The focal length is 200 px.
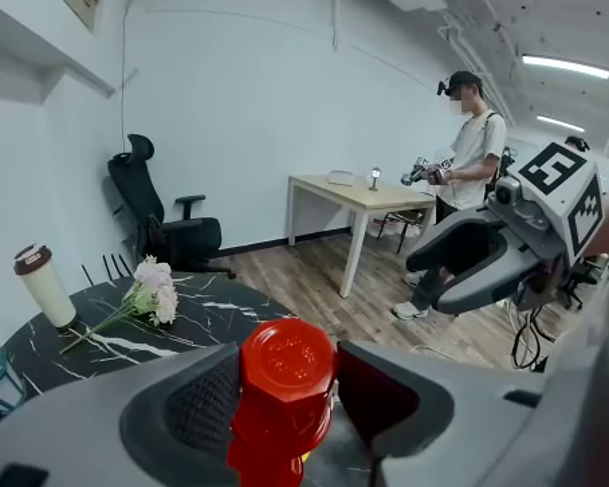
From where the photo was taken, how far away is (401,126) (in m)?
2.318

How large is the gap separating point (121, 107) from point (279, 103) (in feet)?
3.968

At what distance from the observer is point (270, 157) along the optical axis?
169.6 cm

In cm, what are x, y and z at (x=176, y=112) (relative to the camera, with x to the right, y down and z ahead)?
(-90.4, -96.1, 114.1)

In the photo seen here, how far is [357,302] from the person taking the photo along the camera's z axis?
1515mm

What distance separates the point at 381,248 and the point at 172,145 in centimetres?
234.5

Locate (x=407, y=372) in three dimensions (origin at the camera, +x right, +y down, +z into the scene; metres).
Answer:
(0.042, 0.051, 0.069)

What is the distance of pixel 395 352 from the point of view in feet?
0.291

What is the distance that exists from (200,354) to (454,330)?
1.805 m

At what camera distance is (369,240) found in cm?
253.5

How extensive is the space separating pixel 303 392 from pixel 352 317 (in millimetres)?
1395

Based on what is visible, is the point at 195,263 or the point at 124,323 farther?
the point at 195,263

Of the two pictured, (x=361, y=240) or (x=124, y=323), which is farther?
(x=361, y=240)

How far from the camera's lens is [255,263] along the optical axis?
1833mm

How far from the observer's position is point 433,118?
2.591m

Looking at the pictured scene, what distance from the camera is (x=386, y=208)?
4.222 feet

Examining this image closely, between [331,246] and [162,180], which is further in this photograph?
[331,246]

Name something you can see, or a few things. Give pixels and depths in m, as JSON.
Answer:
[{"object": "top red cup", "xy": [287, 368], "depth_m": 0.099}]
